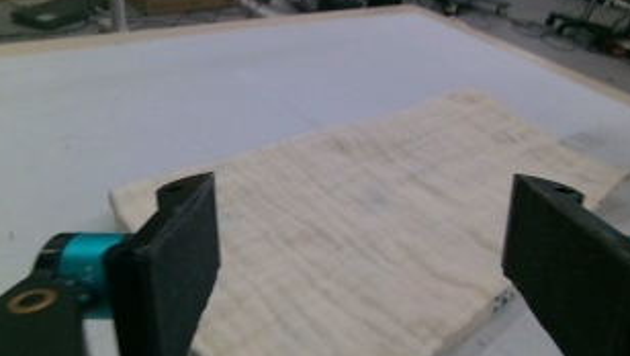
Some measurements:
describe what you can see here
a cream cloth is spread out on a pale table with a light wooden-looking border. two dark gripper fingers reach in from the left and right, and there's a teal part by the left one. behind the table there's a grey floor with some cables and equipment on it.

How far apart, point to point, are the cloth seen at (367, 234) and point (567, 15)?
4077 millimeters.

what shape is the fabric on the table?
it's roughly rectangular, with slightly uneven edges.

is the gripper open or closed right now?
it's open, with a wide gap between the two fingers.

